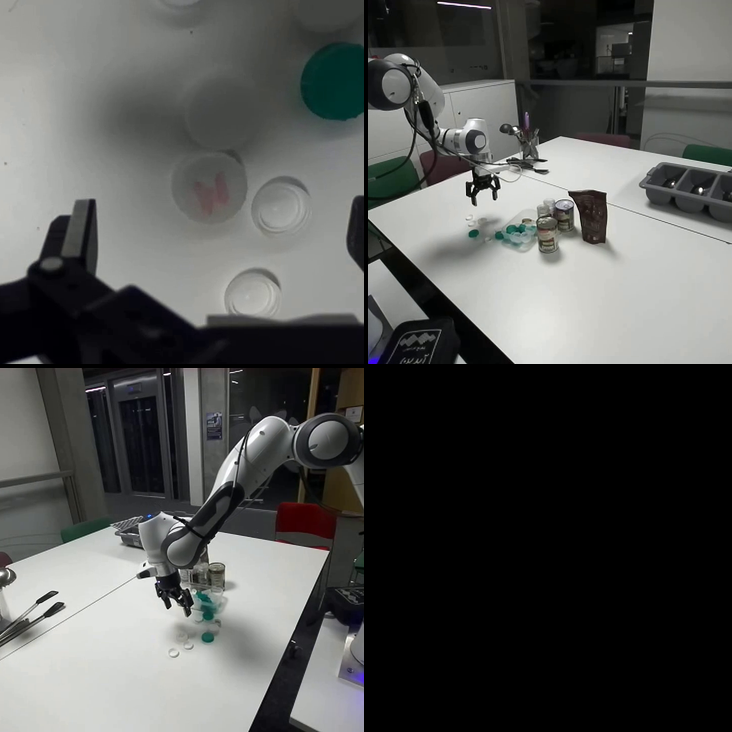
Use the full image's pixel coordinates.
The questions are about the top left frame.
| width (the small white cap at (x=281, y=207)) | 33mm. |
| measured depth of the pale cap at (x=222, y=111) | 241mm. |
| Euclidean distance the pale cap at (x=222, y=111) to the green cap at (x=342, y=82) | 63mm. |
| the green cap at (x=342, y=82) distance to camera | 238mm. |
